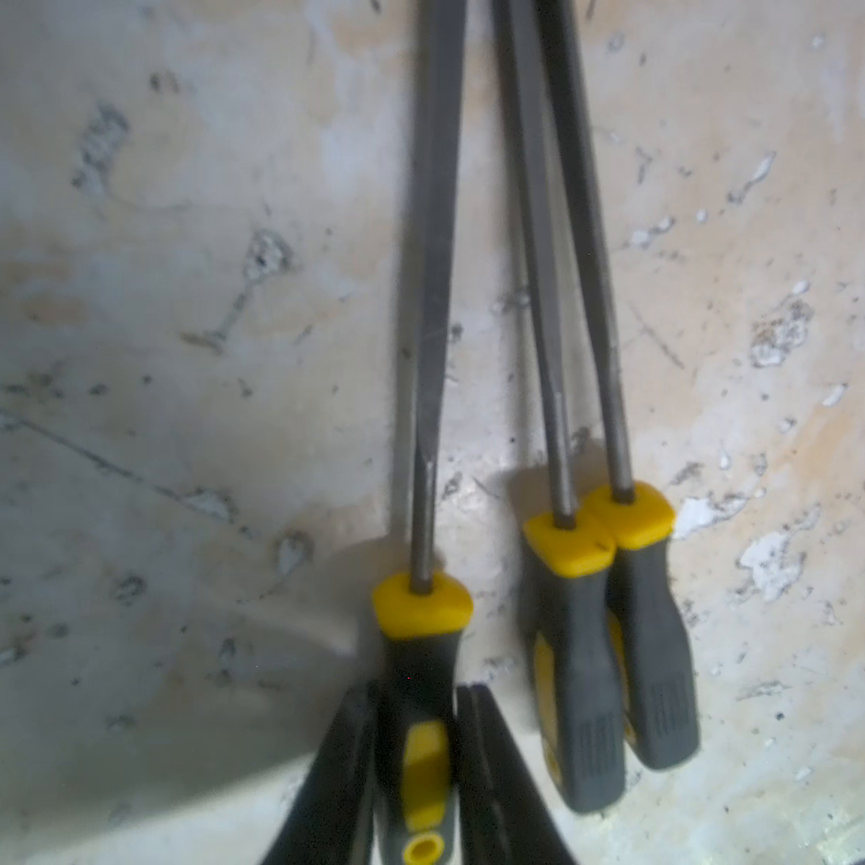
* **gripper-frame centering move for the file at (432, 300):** 0.001 meters right, 0.072 meters up
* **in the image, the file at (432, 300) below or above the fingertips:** above
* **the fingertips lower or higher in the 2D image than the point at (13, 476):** lower
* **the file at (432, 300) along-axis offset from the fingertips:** 0.012 meters
